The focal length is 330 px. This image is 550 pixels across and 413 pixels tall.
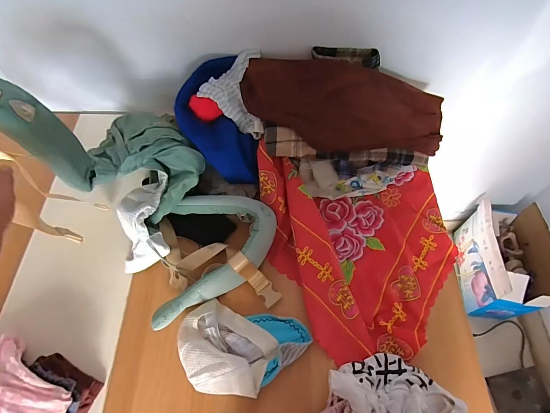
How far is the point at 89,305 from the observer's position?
0.60m

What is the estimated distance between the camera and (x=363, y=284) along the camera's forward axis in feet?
1.94

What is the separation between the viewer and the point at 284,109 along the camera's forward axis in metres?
0.58

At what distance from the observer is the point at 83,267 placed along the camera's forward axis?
2.082 ft

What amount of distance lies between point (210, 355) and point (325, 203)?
1.155 feet

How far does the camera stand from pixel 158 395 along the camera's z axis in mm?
526

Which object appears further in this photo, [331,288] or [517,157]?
[517,157]

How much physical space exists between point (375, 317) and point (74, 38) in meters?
0.77

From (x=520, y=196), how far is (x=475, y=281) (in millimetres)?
366

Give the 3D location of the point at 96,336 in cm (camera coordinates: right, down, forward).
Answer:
(-29.0, 21.4, 57.4)

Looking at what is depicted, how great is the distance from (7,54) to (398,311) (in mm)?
885

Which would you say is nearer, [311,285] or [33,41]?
[311,285]

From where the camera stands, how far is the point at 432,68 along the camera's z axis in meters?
1.10

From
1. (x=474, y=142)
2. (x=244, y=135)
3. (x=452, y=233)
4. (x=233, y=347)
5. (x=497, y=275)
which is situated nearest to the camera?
(x=233, y=347)

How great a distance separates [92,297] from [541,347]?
1.48 metres

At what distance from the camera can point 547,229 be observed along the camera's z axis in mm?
1052

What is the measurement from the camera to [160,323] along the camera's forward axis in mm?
511

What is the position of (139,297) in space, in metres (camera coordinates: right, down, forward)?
(-0.230, 0.157, 0.596)

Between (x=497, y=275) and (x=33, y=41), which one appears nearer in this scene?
(x=33, y=41)

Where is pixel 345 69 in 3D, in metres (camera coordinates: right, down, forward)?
(0.139, -0.268, 0.629)

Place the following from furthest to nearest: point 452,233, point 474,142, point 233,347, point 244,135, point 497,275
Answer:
point 452,233 > point 474,142 > point 497,275 > point 244,135 > point 233,347

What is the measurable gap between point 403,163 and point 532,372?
1132 mm

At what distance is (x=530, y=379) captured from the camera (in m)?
1.12
